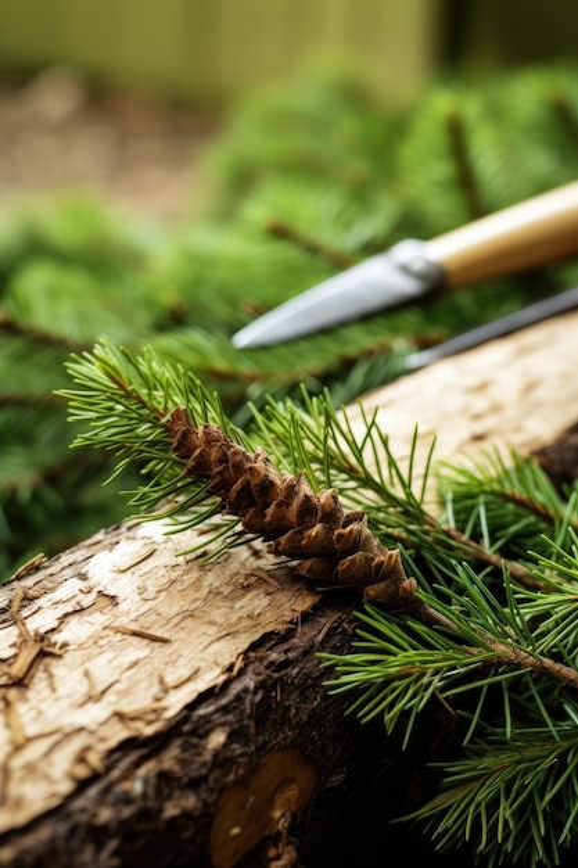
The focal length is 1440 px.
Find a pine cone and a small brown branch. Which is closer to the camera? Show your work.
Pine cone: pixel (291, 516), depth ≈ 43.4 cm
Small brown branch: pixel (463, 164), depth ≈ 67.3 cm
Compare the depths: 43.4 < 67.3
Answer: pine cone
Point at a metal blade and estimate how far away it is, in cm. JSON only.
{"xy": [349, 294], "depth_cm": 58.7}
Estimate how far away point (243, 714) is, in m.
0.419
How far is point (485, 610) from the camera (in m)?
0.437
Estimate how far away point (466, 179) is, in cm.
67.5
